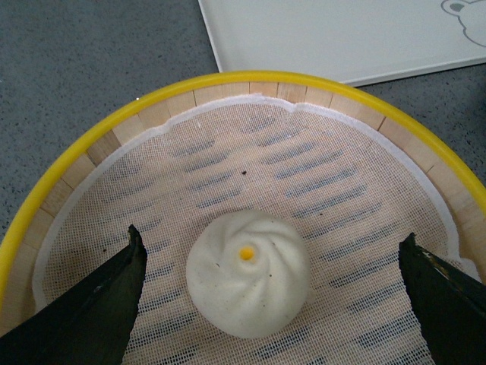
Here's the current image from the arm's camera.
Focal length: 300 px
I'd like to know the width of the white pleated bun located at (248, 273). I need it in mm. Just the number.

55

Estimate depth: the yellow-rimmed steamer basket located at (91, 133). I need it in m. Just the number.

0.158

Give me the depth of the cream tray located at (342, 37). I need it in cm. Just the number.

30.6

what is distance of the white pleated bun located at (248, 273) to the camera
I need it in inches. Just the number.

4.8

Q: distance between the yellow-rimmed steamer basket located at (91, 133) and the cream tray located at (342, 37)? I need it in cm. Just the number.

26.4

